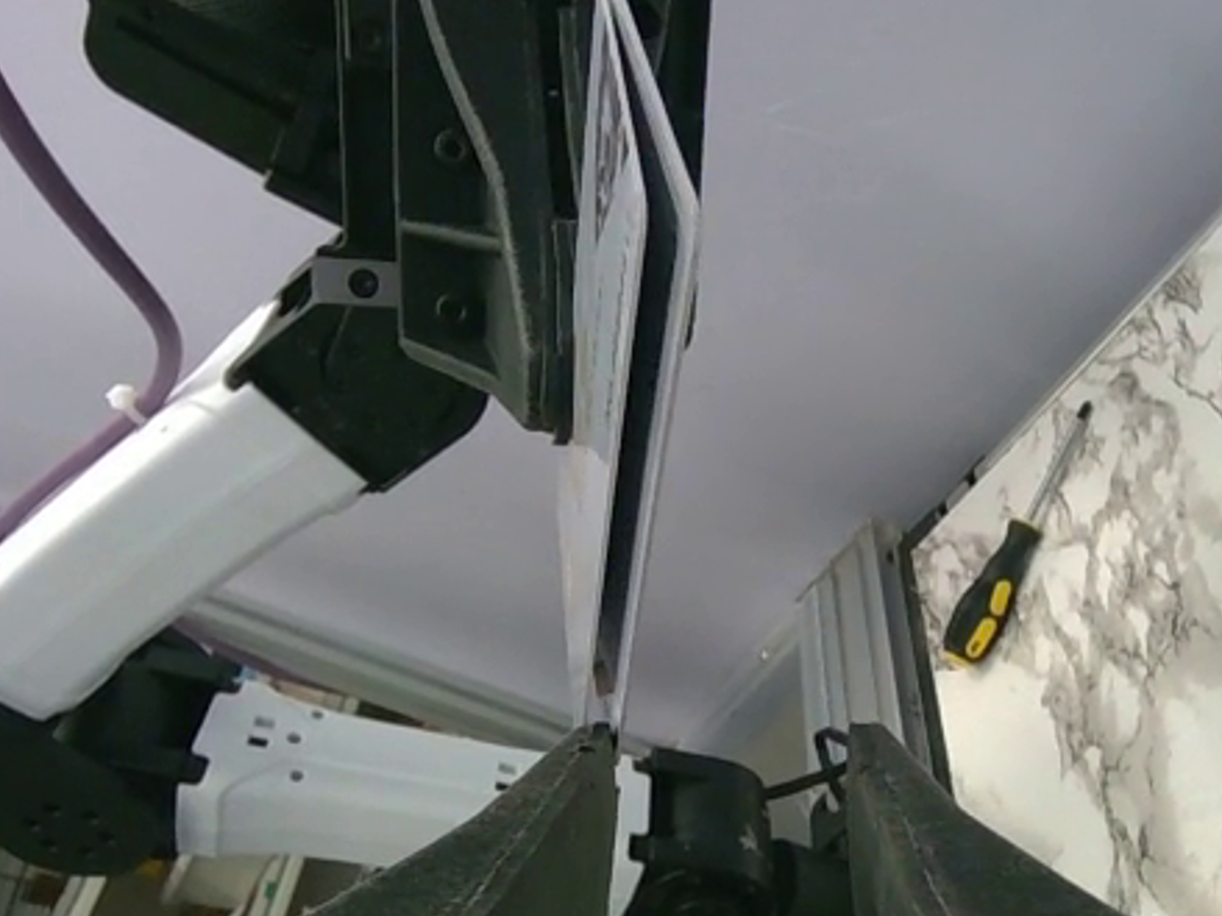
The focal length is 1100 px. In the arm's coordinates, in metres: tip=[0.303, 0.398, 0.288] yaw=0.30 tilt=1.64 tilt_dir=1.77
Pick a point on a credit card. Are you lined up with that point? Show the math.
Credit card: at (619, 343)
Going straight down, the gripper lands: right of the picture
Error right in the picture ~ 0.043 m (measured in the arm's xy plane; from this camera angle, the point appears left of the landing spot)
Error up in the picture ~ 0.003 m
Picture right, in the arm's axes = (cos(yaw), sin(yaw)) = (cos(0.30), sin(0.30)) = (0.955, 0.296)
Picture up, in the arm's axes = (-sin(yaw), cos(yaw)) = (-0.296, 0.955)
Move = error right * picture right + error up * picture up = 0.043 * (0.955, 0.296) + 0.003 * (-0.296, 0.955) = (0.040, 0.016) m
Goal = tip + move = (0.303, 0.398) + (0.040, 0.016) = (0.343, 0.414) m
Distance to move = sqrt(0.040**2 + 0.016**2) = 0.043 m
Lined up (within 0.02 m)? 0.043 >= 0.02, so no
